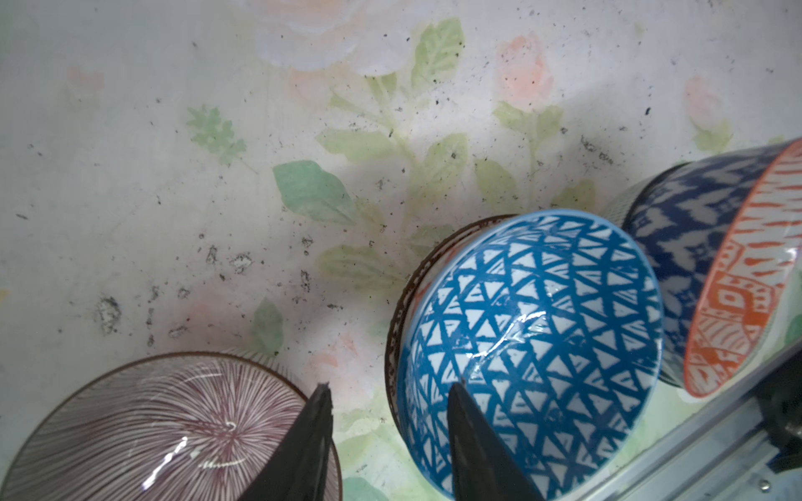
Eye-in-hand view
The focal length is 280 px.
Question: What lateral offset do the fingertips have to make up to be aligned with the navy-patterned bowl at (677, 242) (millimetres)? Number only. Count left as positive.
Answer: -118

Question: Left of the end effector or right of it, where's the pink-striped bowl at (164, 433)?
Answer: left

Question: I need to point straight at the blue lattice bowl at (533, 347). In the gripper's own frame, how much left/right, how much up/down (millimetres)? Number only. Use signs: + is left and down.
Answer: [-80, 31]

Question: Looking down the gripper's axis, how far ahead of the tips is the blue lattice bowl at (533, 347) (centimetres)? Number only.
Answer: 5.2

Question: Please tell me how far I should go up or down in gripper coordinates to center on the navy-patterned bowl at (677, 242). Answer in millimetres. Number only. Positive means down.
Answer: -36

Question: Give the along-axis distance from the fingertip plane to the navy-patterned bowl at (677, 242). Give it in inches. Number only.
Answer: 1.6

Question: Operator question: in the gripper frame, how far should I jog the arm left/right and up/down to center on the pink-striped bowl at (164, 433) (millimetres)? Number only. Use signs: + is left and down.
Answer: [110, 53]

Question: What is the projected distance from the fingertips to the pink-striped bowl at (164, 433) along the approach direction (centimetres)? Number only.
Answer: 2.4

